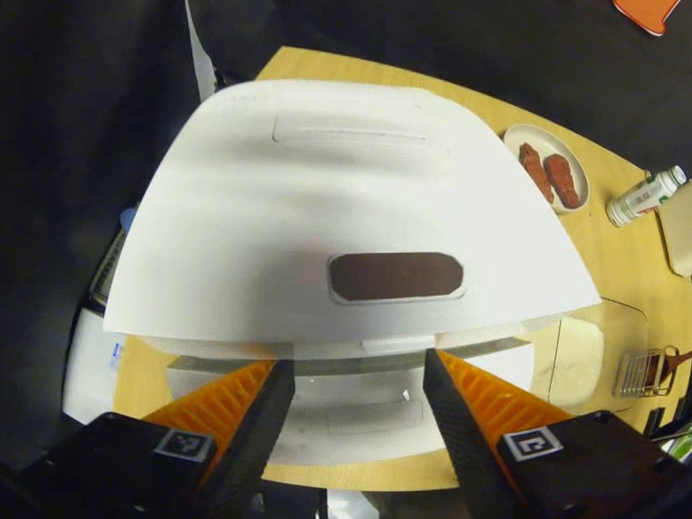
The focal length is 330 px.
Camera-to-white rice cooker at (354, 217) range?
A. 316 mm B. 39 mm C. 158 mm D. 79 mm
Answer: C.
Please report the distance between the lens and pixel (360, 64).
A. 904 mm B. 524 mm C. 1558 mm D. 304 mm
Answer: B.
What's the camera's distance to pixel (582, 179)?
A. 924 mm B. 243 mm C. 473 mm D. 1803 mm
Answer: C.
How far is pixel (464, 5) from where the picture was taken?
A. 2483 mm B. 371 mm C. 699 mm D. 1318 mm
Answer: B.
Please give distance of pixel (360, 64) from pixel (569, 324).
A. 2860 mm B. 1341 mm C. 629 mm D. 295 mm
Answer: C.
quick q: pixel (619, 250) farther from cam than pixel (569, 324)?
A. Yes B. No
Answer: A.
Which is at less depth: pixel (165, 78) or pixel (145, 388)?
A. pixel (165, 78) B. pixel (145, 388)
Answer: B.
